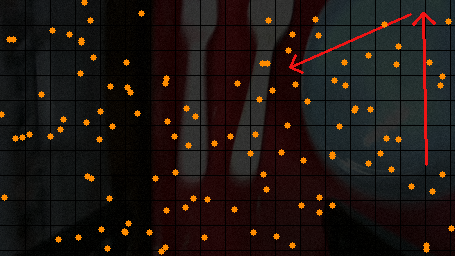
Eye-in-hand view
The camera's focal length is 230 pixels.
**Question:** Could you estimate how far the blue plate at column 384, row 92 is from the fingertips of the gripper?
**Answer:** 17.5 cm

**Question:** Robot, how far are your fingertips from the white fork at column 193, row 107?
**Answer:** 9.5 cm

